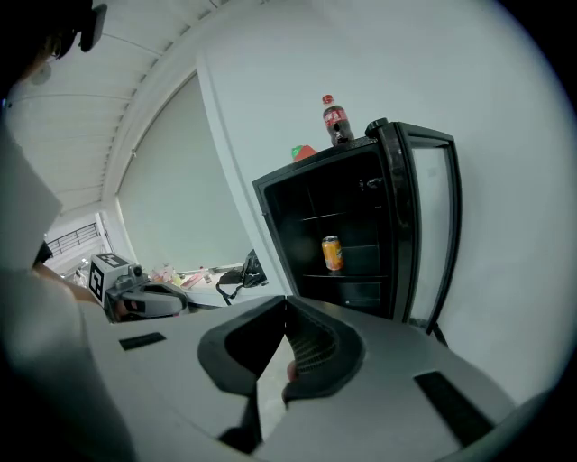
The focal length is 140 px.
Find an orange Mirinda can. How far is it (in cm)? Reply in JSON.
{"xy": [331, 245], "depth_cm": 45.5}
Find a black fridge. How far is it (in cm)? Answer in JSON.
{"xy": [401, 216], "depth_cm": 22.0}
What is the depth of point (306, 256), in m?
0.562
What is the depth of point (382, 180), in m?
0.270
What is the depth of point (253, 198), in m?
0.840
